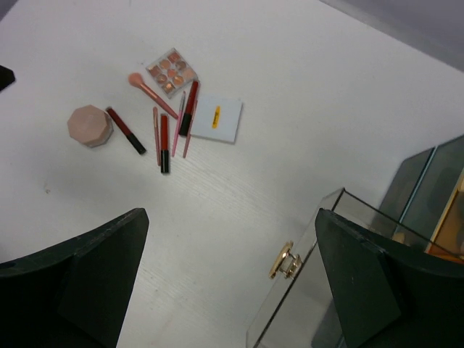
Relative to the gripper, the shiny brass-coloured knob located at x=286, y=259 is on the right.
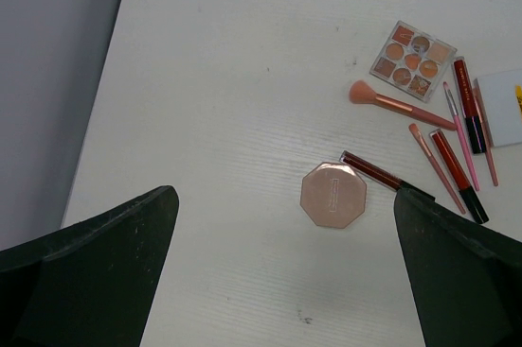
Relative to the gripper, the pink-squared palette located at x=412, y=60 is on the right.
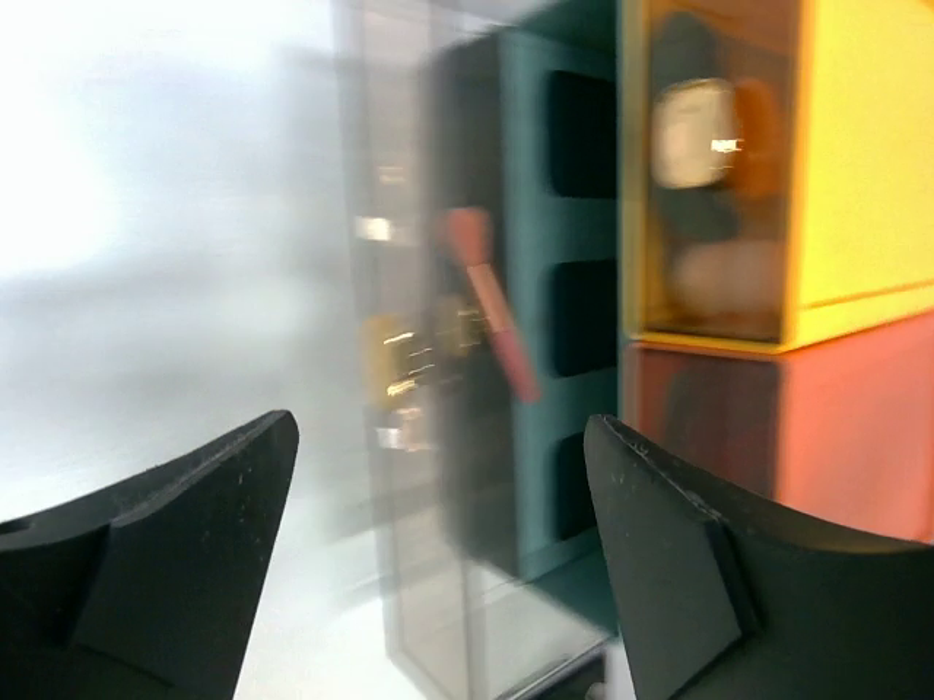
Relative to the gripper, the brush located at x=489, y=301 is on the right.
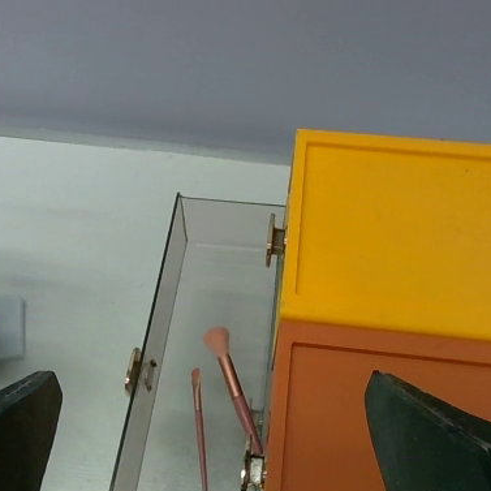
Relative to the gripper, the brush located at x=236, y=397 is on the right.
